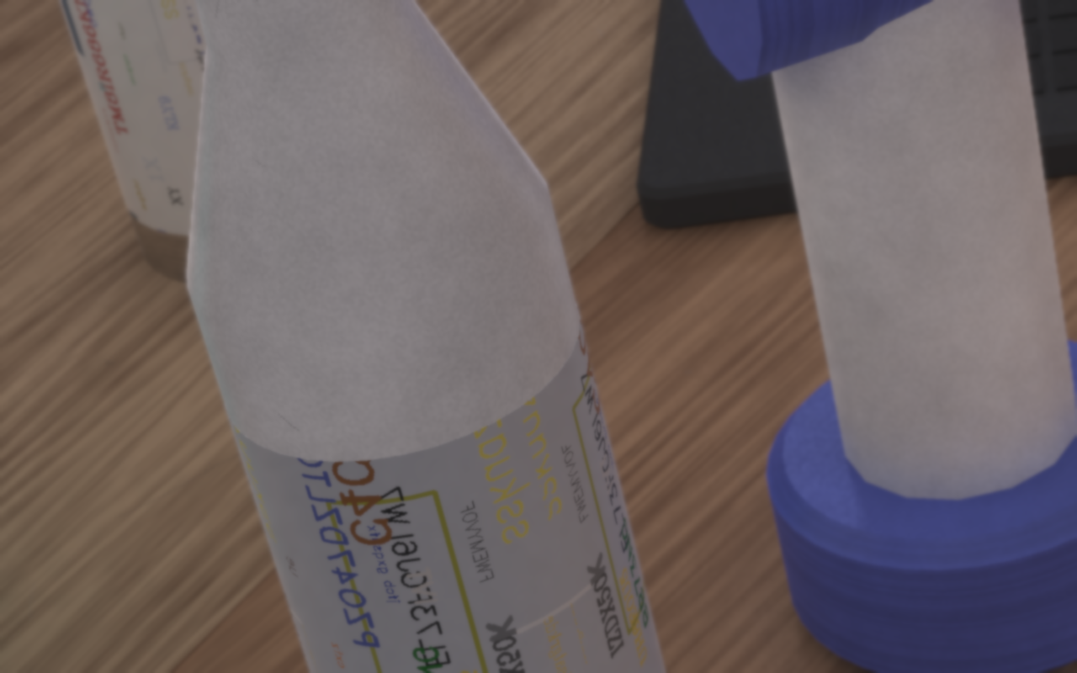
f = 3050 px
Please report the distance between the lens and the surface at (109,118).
30 inches
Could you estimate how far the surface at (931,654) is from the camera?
23 inches
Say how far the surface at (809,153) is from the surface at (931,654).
4 inches
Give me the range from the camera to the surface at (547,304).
19 inches
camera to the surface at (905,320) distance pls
22 inches
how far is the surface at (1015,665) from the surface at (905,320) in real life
3 inches
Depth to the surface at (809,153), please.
21 inches
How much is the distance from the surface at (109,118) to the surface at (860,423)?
10 inches
